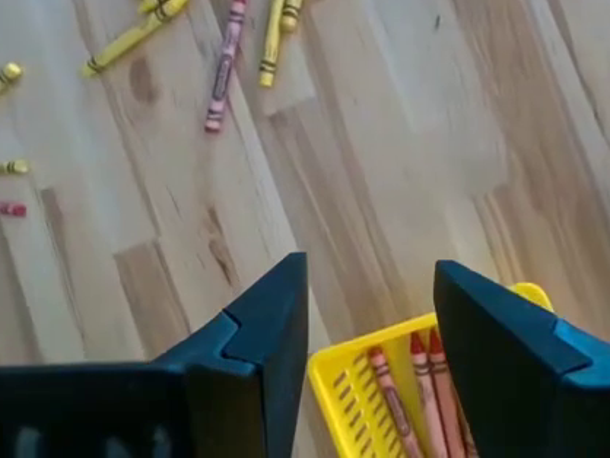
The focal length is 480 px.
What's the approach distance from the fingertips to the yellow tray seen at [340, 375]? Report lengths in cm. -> 9.5 cm
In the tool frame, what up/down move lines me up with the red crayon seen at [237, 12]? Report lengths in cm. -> Up: 5.9 cm
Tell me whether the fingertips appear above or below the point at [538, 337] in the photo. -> Above
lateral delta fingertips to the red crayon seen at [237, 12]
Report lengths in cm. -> Left: 7.3 cm
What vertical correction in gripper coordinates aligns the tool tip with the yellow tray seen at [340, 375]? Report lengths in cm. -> Down: 11.3 cm
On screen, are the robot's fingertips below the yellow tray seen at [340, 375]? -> No
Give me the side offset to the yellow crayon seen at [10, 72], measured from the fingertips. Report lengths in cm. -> Left: 24.8 cm
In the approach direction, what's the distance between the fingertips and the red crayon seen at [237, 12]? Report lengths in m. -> 0.213 m
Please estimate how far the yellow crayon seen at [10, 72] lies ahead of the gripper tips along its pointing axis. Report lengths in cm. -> 25.3 cm
